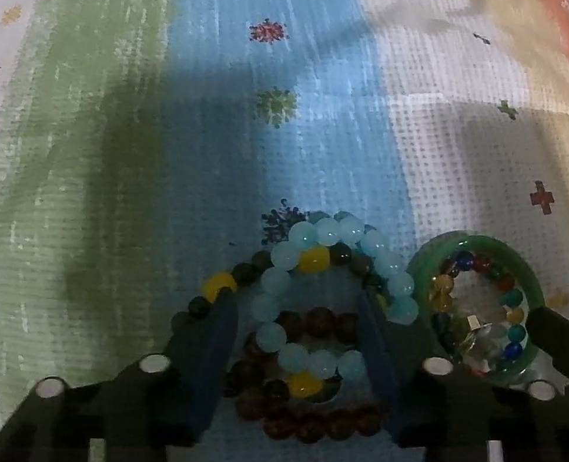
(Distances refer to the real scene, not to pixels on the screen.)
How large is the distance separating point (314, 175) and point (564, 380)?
17.9 centimetres

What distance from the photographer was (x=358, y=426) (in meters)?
0.134

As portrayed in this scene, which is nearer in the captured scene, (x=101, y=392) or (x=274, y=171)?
(x=101, y=392)

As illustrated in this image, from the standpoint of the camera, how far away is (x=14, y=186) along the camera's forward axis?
0.143 meters

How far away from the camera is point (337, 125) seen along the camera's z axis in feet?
0.550

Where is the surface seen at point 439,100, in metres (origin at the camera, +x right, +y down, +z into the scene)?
(0.085, -0.071, 0.175)

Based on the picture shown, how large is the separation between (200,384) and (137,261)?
0.082 metres

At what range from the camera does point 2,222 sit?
0.138 meters

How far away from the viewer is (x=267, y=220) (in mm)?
155

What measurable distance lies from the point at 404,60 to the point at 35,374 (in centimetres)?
24.8

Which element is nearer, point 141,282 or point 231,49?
point 141,282

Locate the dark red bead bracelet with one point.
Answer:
[319, 422]

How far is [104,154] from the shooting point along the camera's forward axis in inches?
6.05

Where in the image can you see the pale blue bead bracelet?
[331,287]

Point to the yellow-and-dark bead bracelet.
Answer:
(231,284)

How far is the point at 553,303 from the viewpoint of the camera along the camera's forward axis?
15.3 cm

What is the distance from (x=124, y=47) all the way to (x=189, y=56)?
41 mm

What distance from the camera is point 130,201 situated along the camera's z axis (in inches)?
5.90

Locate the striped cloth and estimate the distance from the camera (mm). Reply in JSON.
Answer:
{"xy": [113, 70], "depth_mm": 166}

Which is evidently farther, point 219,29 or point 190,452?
point 219,29

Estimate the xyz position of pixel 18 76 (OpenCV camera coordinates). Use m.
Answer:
(-0.162, -0.090, 0.160)
